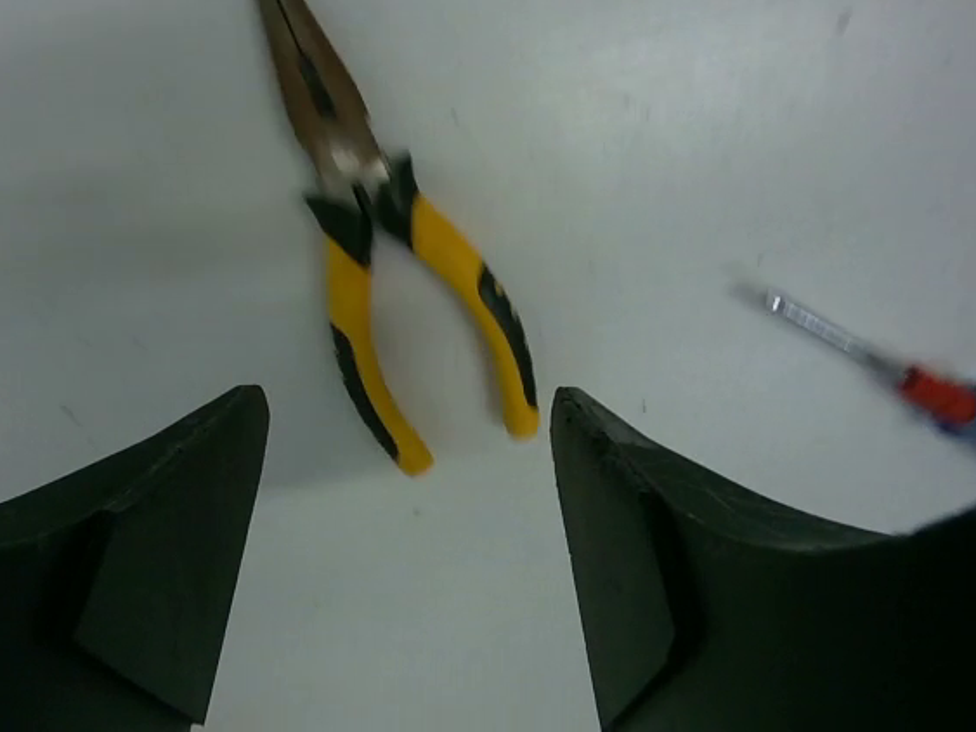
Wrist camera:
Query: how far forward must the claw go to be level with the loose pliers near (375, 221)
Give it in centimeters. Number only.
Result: 7.0
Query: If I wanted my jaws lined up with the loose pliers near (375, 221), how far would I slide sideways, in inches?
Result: left 0.4
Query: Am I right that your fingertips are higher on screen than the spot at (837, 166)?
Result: no
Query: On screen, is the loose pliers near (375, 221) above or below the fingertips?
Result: above
